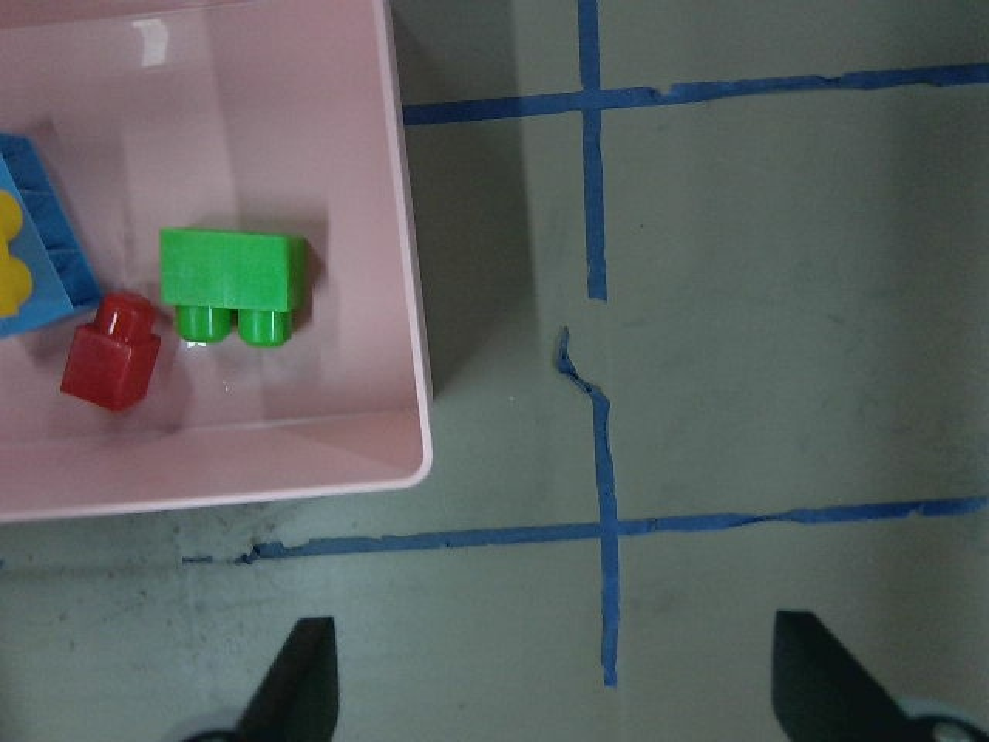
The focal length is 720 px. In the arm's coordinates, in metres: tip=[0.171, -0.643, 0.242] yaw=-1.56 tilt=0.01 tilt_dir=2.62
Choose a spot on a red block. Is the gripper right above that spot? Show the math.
Red block: at (115, 348)
Going straight down, the gripper lands at: (522, 420)
Error right in the image ≈ -0.209 m
Error up in the image ≈ 0.049 m
Image right, in the arm's axes = (cos(yaw), sin(yaw)) = (cos(-1.56), sin(-1.56)) = (0.011, -1.000)
Image up, in the arm's axes = (-sin(yaw), cos(yaw)) = (1.000, 0.011)
Move = error right × image right + error up × image up = -0.209 × (0.011, -1.000) + 0.049 × (1.000, 0.011) = (0.047, 0.210) m
New position = tip + move = (0.171, -0.643) + (0.047, 0.210) = (0.218, -0.433) m
Distance to move = √(0.047² + 0.210²) = 0.215 m
Lined up (within 0.02 m)? 0.215 ≥ 0.02, so no
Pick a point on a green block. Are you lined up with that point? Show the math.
Green block: at (218, 274)
Going straight down, the gripper lands at: (522, 420)
Error right in the image ≈ -0.150 m
Error up in the image ≈ 0.085 m
Image right, in the arm's axes = (cos(yaw), sin(yaw)) = (cos(-1.56), sin(-1.56)) = (0.011, -1.000)
Image up, in the arm's axes = (-sin(yaw), cos(yaw)) = (1.000, 0.011)
Move = error right × image right + error up × image up = -0.150 × (0.011, -1.000) + 0.085 × (1.000, 0.011) = (0.083, 0.151) m
New position = tip + move = (0.171, -0.643) + (0.083, 0.151) = (0.254, -0.492) m
Distance to move = √(0.083² + 0.151²) = 0.172 m
Lined up (within 0.02 m)? 0.172 ≥ 0.02, so no
